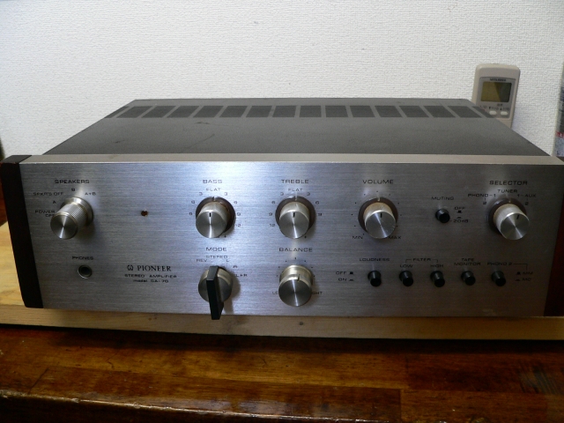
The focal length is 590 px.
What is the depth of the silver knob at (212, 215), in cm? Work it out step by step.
Edge pixels: (214, 197), (214, 238)
Actual size ≈ 3.0 cm
Apparent size = 238 - 197 = 41 px
Distance = focal length * actual size / apparent size = 590 * 3.0 / 41 = 43.2 cm
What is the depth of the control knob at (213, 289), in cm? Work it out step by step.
Edge pixels: (215, 266), (215, 320)
Actual size ≈ 4.2 cm
Apparent size = 320 - 266 = 54 px
Distance = focal length * actual size / apparent size = 590 * 4.2 / 54 = 45.9 cm
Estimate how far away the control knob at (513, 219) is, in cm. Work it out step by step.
Edge pixels: (510, 202), (510, 240)
Actual size ≈ 2.7 cm
Apparent size = 240 - 202 = 38 px
Distance = focal length * actual size / apparent size = 590 * 2.7 / 38 = 41.9 cm
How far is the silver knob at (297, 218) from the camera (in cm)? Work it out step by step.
Edge pixels: (294, 197), (294, 239)
Actual size ≈ 3.1 cm
Apparent size = 239 - 197 = 42 px
Distance = focal length * actual size / apparent size = 590 * 3.1 / 42 = 43.5 cm
